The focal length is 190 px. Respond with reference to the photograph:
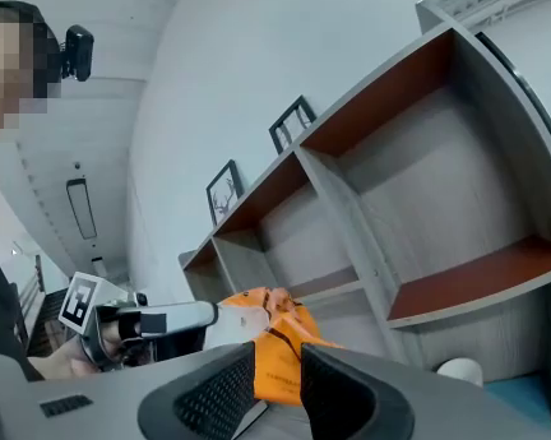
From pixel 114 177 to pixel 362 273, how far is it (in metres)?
2.719

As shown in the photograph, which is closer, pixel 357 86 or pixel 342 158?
pixel 357 86

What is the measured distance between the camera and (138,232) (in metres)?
1.909

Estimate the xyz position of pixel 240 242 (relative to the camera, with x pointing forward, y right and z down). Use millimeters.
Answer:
(510, -94, 60)

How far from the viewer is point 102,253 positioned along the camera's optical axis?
304.9 cm

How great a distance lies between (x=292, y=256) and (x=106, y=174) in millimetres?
2487

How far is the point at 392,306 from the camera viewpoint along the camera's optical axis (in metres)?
0.236

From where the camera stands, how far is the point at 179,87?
0.815 meters

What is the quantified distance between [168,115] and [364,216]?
1091 mm

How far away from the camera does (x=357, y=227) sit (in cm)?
27.0

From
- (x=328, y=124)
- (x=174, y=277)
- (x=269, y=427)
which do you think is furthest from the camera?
(x=174, y=277)

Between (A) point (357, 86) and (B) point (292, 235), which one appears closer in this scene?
(A) point (357, 86)

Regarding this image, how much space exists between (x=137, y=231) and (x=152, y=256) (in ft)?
1.998

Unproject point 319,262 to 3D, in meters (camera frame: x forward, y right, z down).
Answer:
(0.421, 0.100, 0.094)

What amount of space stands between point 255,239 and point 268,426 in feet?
1.792

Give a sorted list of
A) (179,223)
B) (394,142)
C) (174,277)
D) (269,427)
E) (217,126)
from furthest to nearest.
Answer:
(174,277)
(179,223)
(217,126)
(269,427)
(394,142)

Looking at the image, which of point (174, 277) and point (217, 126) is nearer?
point (217, 126)

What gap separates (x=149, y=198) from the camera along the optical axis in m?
1.328

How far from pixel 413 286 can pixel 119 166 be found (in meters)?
2.658

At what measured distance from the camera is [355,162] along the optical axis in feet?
1.129

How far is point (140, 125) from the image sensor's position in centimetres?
136.0

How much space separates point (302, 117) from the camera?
1.269 ft

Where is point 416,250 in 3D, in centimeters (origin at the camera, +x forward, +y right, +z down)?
(28.2, 24.2, 4.5)
